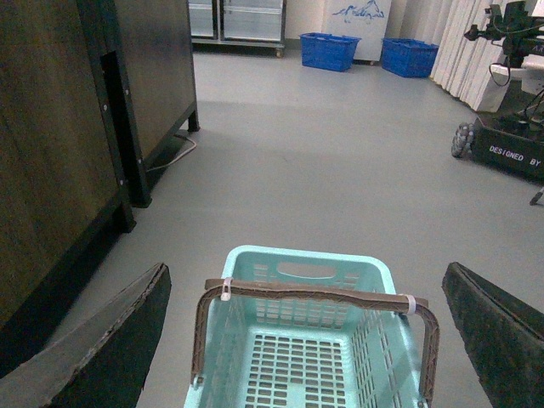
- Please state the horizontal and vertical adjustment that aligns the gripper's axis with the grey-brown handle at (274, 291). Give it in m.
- left: 0.01 meters and down: 0.21 meters
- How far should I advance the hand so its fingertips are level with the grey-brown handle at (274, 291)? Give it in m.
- approximately 0.22 meters
